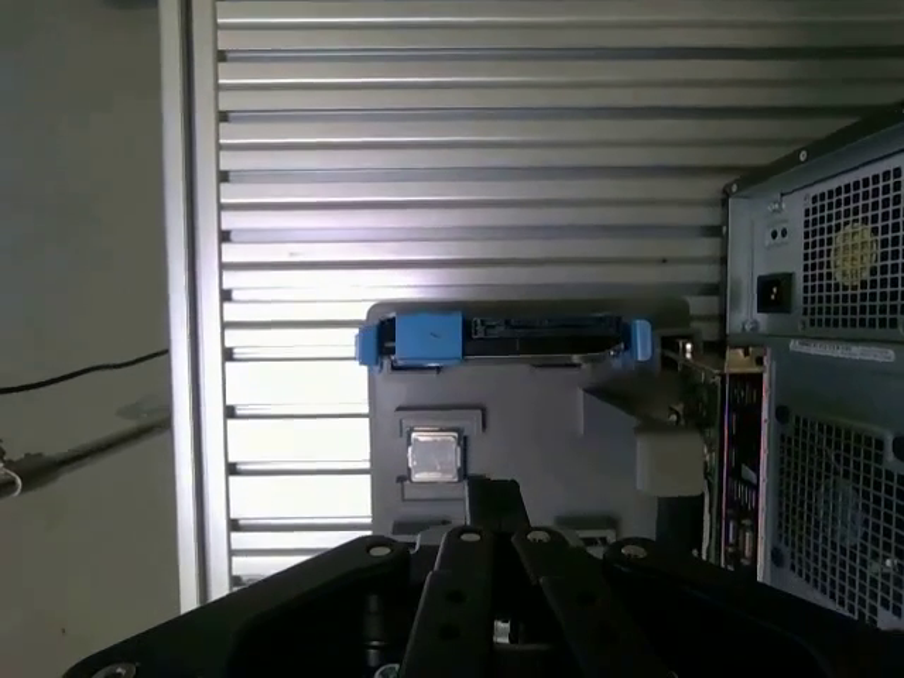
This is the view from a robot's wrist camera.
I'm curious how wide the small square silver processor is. approximately 3 cm
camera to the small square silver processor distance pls approximately 36 cm
